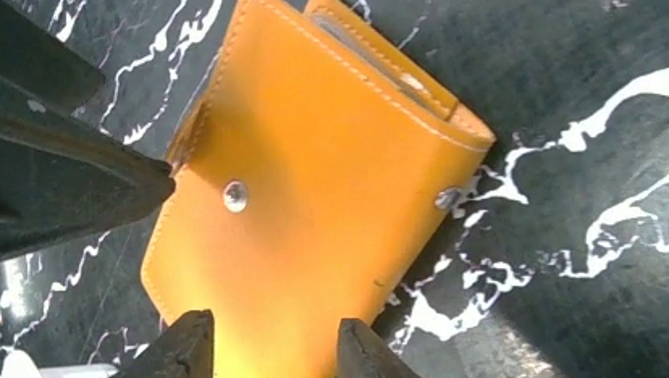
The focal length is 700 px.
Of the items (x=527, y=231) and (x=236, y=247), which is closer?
(x=527, y=231)

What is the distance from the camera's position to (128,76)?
27.6 cm

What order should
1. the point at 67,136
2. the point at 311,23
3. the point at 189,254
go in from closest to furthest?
the point at 67,136
the point at 311,23
the point at 189,254

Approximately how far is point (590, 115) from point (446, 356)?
0.066m

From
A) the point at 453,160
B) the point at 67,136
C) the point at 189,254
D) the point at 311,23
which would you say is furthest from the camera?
the point at 189,254

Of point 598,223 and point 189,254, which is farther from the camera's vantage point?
point 189,254

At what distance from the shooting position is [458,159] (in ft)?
0.518

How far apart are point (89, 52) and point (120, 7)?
0.030 meters

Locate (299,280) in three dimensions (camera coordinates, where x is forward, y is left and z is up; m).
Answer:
(0.183, 0.009, -0.024)

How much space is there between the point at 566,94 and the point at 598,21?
16 mm

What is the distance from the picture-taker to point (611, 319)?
0.146 m

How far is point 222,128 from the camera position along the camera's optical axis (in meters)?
0.198

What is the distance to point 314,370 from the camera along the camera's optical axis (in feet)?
0.609

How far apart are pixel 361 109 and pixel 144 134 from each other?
128 mm

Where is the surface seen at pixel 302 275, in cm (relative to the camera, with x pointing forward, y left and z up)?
(18.3, 0.8, -2.3)

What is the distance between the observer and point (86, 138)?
0.139m

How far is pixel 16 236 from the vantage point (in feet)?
0.474

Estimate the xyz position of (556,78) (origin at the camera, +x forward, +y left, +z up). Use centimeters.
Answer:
(15.6, -4.7, 2.3)

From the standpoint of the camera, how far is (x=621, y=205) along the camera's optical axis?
0.146 metres

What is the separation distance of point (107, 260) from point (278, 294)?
129 mm

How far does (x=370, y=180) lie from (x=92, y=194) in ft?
0.209

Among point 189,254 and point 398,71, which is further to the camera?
point 189,254

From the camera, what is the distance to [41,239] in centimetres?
14.9
